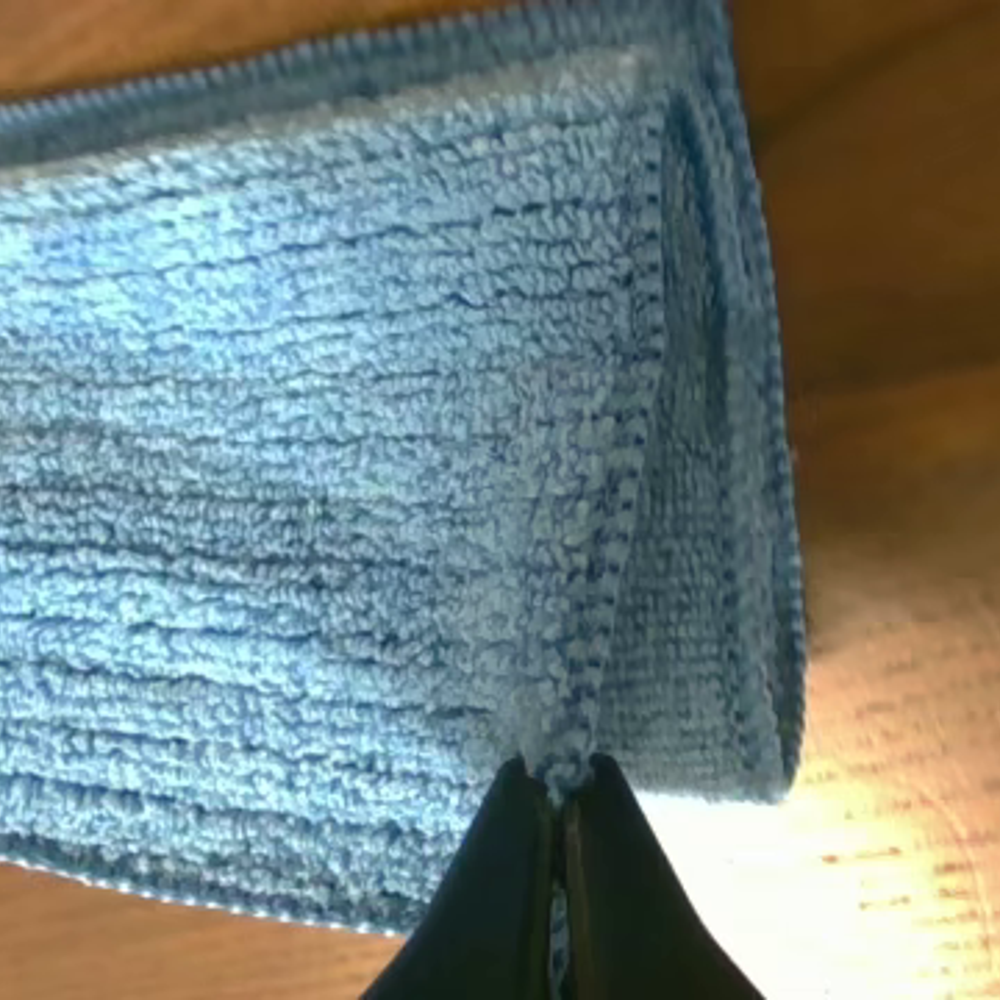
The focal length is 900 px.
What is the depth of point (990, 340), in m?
0.11
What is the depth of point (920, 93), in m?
0.10
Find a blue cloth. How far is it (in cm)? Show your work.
Position in the image: (231, 462)
Edge pixels: (177, 78), (255, 908)
Apparent size = √((255 − 177)² + (908 − 78)²) = 834 px
Actual size ≈ 13.3 cm
Depth = focal length × actual size ÷ apparent size = 900 × 13.3 ÷ 834 = 14.4 cm
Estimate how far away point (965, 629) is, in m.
0.11
